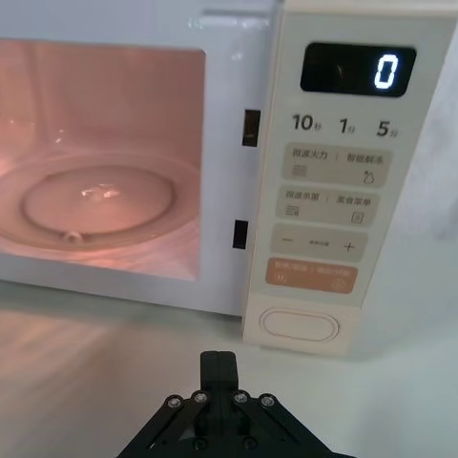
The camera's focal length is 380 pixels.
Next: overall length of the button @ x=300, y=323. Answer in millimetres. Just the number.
65
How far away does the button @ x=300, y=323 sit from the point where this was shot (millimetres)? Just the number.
314
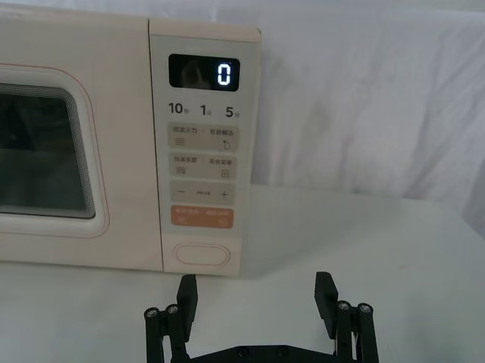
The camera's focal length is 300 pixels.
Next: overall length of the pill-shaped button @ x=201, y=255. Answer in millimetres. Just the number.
64
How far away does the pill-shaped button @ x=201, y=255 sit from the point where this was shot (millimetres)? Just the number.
343
